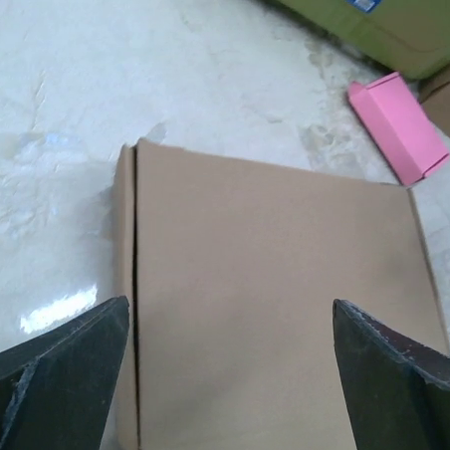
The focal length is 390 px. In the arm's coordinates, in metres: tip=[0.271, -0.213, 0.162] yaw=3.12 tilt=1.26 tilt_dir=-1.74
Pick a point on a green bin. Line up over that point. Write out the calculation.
Green bin: pixel (415, 37)
Spot straight below the gripper: (168, 336)
Offset right in the picture ~ 0.253 m
Offset up in the picture ~ 0.351 m
Picture right, in the arm's axes = (cos(yaw), sin(yaw)) = (cos(3.12), sin(3.12)) = (-1.000, 0.022)
Picture up, in the arm's axes = (-sin(yaw), cos(yaw)) = (-0.022, -1.000)
Move = offset right * picture right + offset up * picture up = 0.253 * (-1.000, 0.022) + 0.351 * (-0.022, -1.000) = (-0.261, -0.345) m
Target = tip + move = (0.271, -0.213) + (-0.261, -0.345) = (0.010, -0.558) m
Length of the move = sqrt((-0.261)**2 + (-0.345)**2) = 0.433 m
Already lined up (within 0.02 m)? 0.433 >= 0.02, so no
